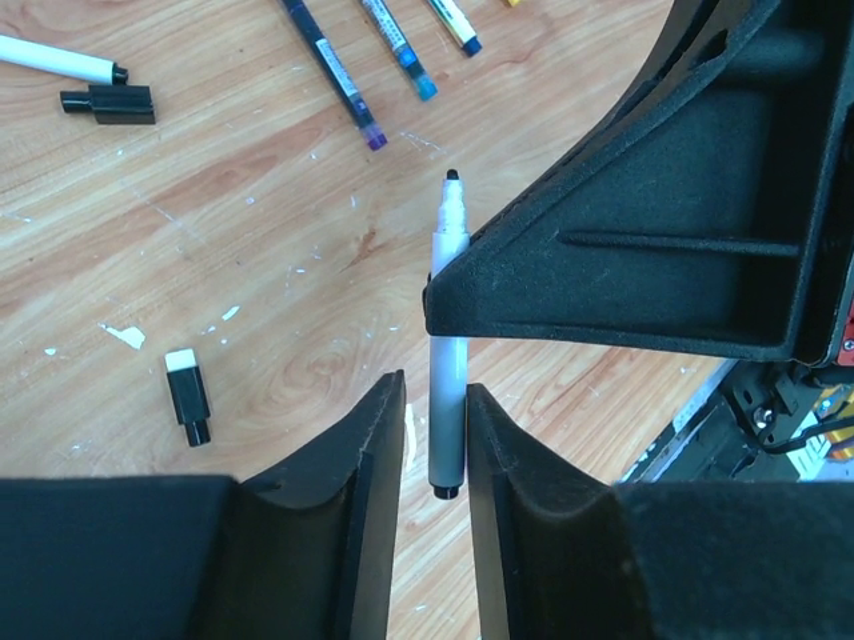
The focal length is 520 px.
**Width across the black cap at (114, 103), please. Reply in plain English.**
Approximately 1.5 cm.

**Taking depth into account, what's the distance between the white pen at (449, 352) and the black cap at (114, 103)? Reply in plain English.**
The distance is about 18.8 cm.

